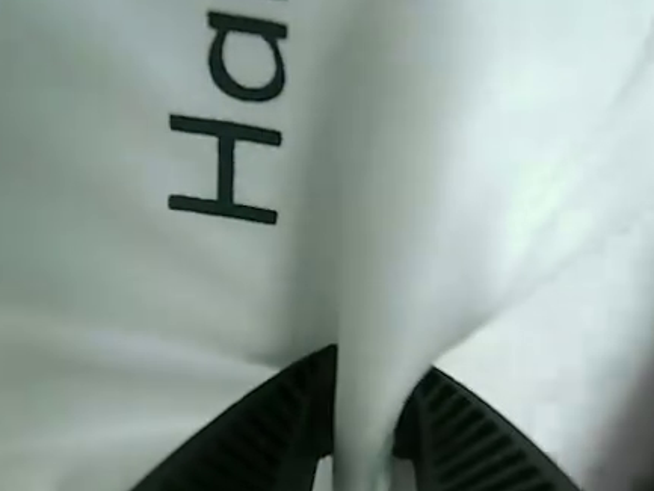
the surface at (x=204, y=390) to the surface at (x=18, y=86) straight line	7.3 cm
the surface at (x=180, y=222) depth (from camera)	14.4 cm
the surface at (x=375, y=195) distance from lens	12.7 cm
d(the surface at (x=375, y=195), the surface at (x=156, y=292))	5.6 cm
the surface at (x=24, y=460) to the surface at (x=180, y=222) straight line	7.9 cm
